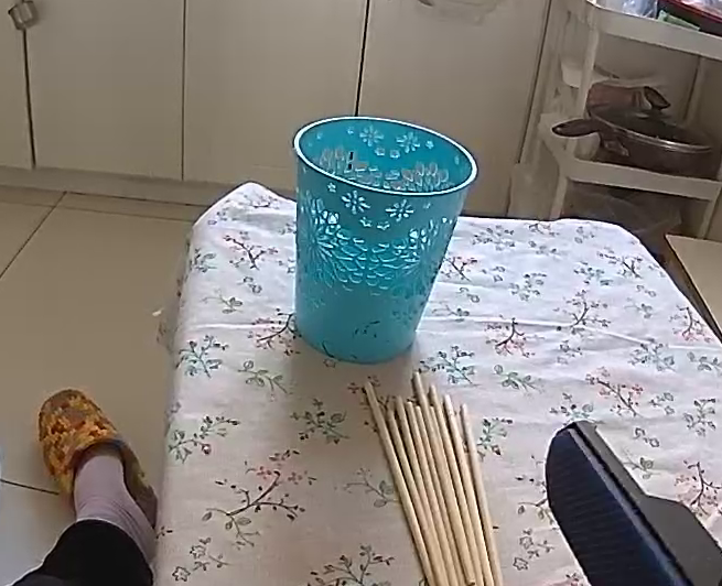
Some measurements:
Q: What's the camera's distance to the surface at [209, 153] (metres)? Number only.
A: 1.449
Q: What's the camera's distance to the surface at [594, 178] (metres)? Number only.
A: 1.199
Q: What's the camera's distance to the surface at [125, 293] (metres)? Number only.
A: 1.248
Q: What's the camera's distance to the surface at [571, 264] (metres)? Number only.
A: 0.696
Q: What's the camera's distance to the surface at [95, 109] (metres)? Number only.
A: 1.382
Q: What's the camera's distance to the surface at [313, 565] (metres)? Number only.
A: 0.372
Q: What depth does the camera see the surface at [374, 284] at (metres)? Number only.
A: 0.482
